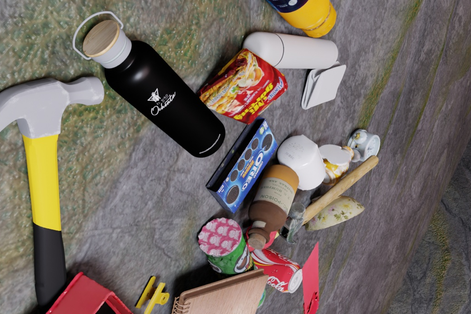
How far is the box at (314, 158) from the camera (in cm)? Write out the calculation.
Edges: (276, 154), (352, 154)
Actual span across the line of sight ≈ 15.0 cm
Span in pixels = 352 - 276 = 76 px
Focal length ≈ 410 px
Distance from the camera = focal length · actual span / span in pixels = 410 · 15.0 / 76 = 80.9 cm
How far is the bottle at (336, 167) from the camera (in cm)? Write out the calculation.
Edges: (332, 144), (332, 185)
Actual span across the line of sight ≈ 9.4 cm
Span in pixels = 185 - 144 = 41 px
Distance from the camera = focal length · actual span / span in pixels = 410 · 9.4 / 41 = 94.0 cm
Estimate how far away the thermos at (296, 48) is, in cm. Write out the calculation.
Edges: (242, 47), (338, 55)
Actual span across the line of sight ≈ 15.7 cm
Span in pixels = √((338 - 242)² + (55 - 47)²) = 96 px
Distance from the camera = focal length · actual span / span in pixels = 410 · 15.7 / 96 = 67.1 cm
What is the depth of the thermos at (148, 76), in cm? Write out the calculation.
Edges: (84, 20), (215, 151)
Actual span across the line of sight ≈ 21.1 cm
Span in pixels = √((215 - 84)² + (151 - 20)²) = 185 px
Distance from the camera = focal length · actual span / span in pixels = 410 · 21.1 / 185 = 46.8 cm
